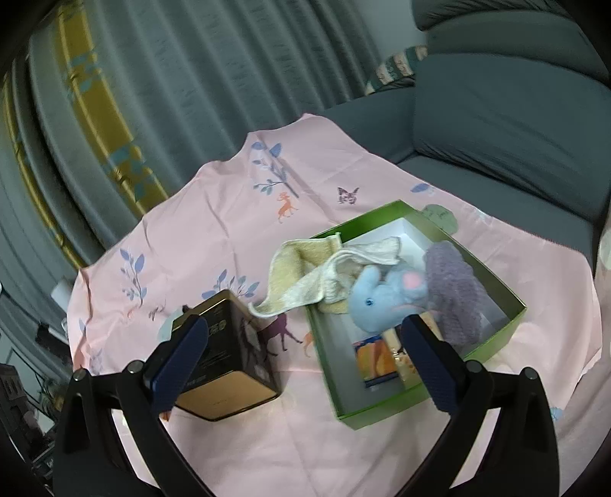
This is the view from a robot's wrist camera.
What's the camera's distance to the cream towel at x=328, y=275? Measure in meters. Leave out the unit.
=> 0.247
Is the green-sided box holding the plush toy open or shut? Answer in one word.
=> Open
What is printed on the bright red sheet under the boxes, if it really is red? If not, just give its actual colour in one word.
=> Pink
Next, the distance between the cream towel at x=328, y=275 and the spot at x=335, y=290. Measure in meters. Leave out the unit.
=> 0.027
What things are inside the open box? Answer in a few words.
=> Plush toy, towel, grey fuzzy item, small packages
